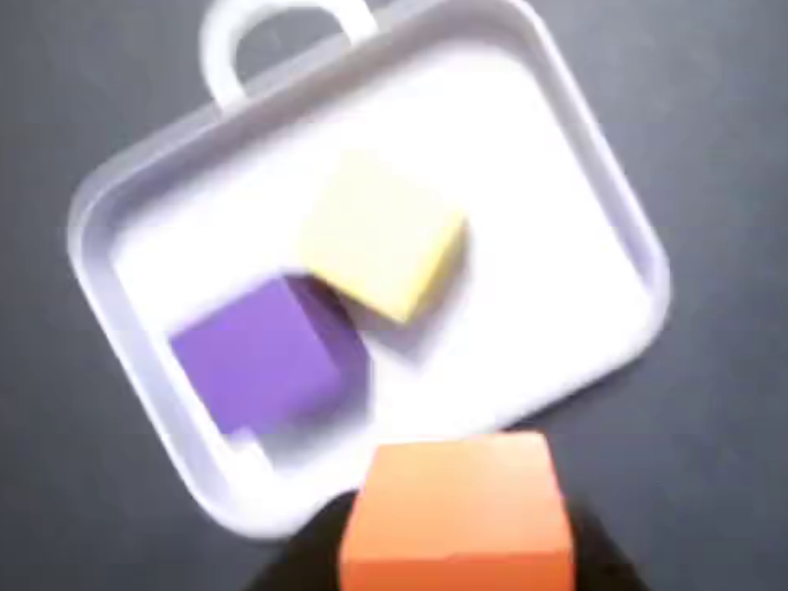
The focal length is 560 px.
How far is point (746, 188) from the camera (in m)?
0.127
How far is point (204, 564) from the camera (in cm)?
13.7
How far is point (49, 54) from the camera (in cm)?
13.4
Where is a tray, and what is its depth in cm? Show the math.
Location: (460, 91)
Endpoints: (113, 346), (583, 99)
Span in the image = √((583 − 113)² + (346 − 99)²) = 531 px
True span ≈ 11.5 cm
Depth = focal length × true span / span in the image = 560 × 11.5 / 531 = 12.1 cm
